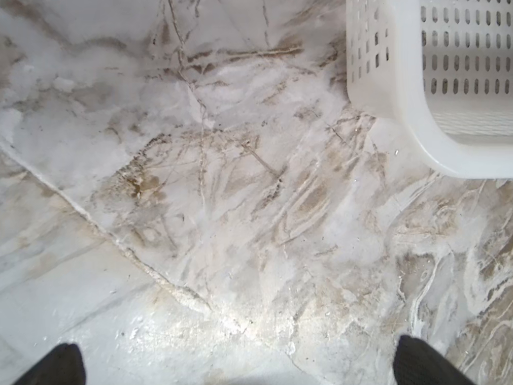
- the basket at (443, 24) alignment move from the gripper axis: right by 146mm, then up by 60mm
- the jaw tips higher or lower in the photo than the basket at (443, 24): lower
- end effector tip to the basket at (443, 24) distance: 255mm
